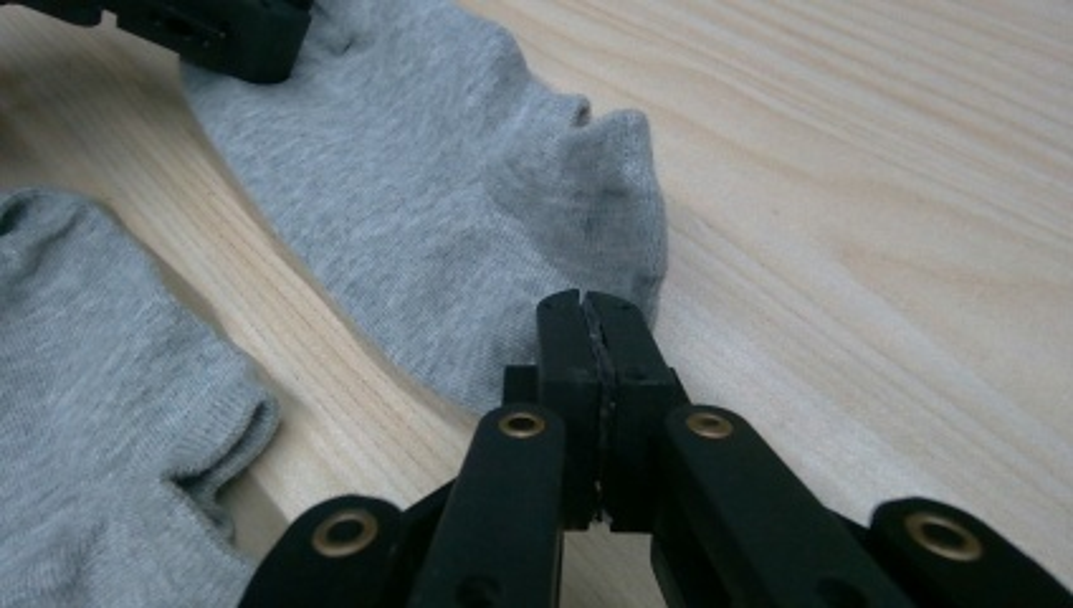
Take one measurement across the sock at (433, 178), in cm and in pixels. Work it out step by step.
Real size ≈ 7.0 cm
Edges: (309, 266), (556, 94)
Apparent size = √((556 − 309)² + (266 − 94)²) = 301 px
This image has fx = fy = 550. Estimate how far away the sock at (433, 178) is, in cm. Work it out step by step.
Distance = focal length × real size ÷ apparent size = 550 × 7.0 ÷ 301 = 12.8 cm
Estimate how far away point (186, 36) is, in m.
0.141
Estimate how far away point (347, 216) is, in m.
0.123
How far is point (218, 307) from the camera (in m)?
0.129
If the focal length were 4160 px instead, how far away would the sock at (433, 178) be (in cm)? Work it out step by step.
Distance = focal length × real size ÷ apparent size = 4160 × 7.0 ÷ 301 = 96.7 cm
